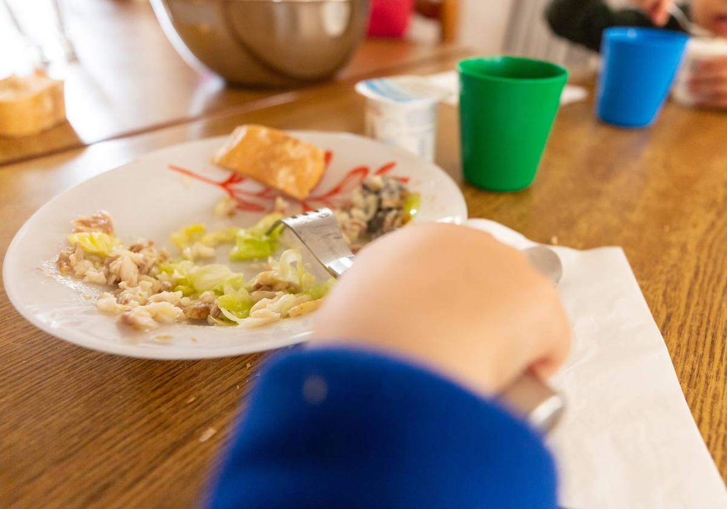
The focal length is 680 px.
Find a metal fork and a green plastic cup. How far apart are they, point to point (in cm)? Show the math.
Metal fork: pixel (342, 258), depth ~ 33.0 cm
Green plastic cup: pixel (506, 117), depth ~ 42.9 cm
Gap in the image plane ~ 13.4 cm
Depth gap = 42.9 - 33.0 = 9.9 cm
Distance = sqrt(gap in the image plane**2 + depth gap**2) = sqrt(13.4**2 + 9.9**2) = 16.7 cm
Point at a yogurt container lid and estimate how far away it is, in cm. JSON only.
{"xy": [403, 91], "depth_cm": 46.7}
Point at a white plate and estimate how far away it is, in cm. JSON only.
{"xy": [174, 208], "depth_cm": 40.0}
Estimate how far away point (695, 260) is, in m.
0.380
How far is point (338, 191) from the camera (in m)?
0.421
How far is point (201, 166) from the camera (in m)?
0.423
